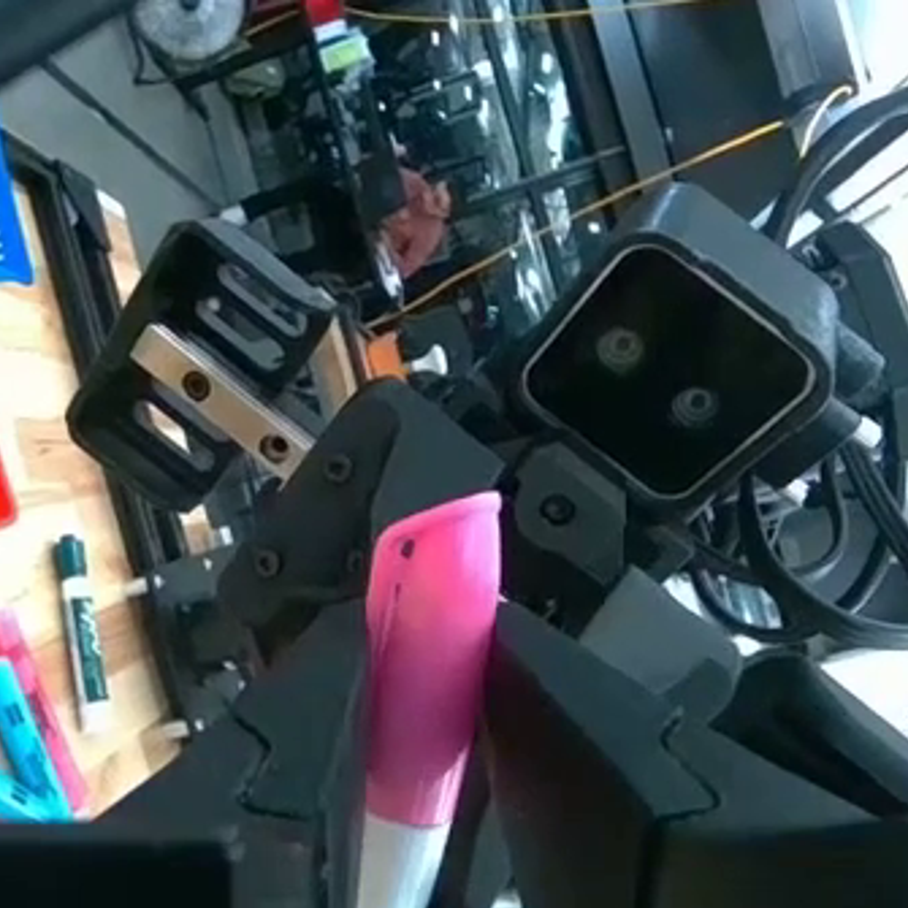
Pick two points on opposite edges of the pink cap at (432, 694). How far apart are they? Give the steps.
Real span: about 3.7 cm
Opposite edges: (431, 825), (435, 511)
Span in pixels = sqrt((435 - 431)^2 + (825 - 511)^2) = 314 px
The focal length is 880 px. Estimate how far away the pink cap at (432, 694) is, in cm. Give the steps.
Depth = focal length * real span / span in pixels = 880 * 3.7 / 314 = 10.4 cm
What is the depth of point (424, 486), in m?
0.156
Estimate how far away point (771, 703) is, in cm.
17.5
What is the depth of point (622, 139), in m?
4.113
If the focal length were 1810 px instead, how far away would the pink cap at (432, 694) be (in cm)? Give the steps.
Depth = focal length * real span / span in pixels = 1810 * 3.7 / 314 = 21.3 cm
